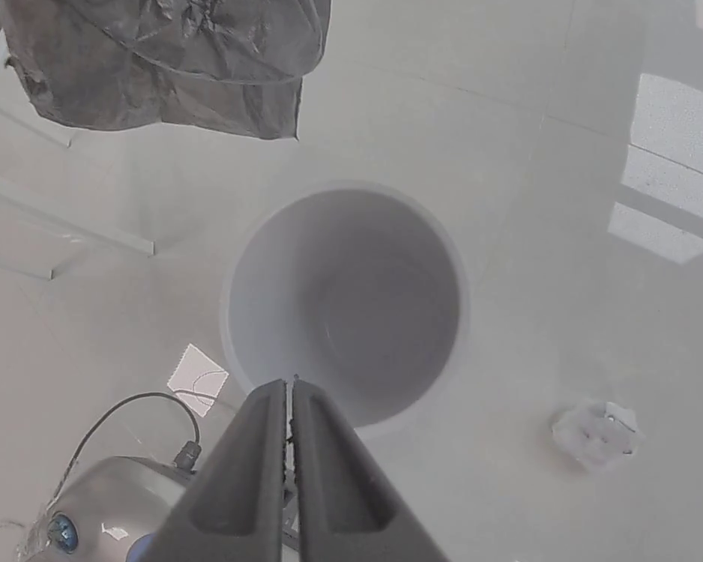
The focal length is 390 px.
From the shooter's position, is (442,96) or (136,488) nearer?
(136,488)

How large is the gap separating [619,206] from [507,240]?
0.166 metres

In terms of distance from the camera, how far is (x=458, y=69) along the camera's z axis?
0.568m

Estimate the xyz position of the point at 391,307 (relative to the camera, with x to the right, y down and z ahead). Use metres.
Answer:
(0.055, 0.037, 0.549)

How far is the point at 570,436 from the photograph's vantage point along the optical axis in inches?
17.81

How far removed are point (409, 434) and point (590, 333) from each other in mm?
267

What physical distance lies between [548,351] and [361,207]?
1.047 feet

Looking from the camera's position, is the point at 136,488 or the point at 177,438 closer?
the point at 136,488

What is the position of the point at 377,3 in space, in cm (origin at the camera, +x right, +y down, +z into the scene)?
(6.9, -52.1, 62.2)

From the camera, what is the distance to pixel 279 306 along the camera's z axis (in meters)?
0.456

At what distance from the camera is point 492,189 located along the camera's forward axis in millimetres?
534

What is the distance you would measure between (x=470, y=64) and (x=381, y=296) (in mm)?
396

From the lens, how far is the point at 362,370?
0.553 metres

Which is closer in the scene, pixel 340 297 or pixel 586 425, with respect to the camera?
pixel 586 425

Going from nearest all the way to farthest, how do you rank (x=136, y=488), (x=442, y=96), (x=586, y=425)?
1. (x=136, y=488)
2. (x=586, y=425)
3. (x=442, y=96)

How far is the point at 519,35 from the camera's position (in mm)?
543

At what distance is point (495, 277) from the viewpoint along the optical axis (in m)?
0.521

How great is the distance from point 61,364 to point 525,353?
2.832 ft

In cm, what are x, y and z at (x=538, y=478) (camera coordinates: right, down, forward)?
(24.3, 26.0, 47.6)

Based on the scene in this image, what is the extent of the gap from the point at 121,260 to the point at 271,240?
0.494 meters

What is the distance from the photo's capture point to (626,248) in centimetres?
47.5

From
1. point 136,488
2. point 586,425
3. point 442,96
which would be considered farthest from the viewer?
point 442,96

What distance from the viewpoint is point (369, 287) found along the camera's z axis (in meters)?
0.559
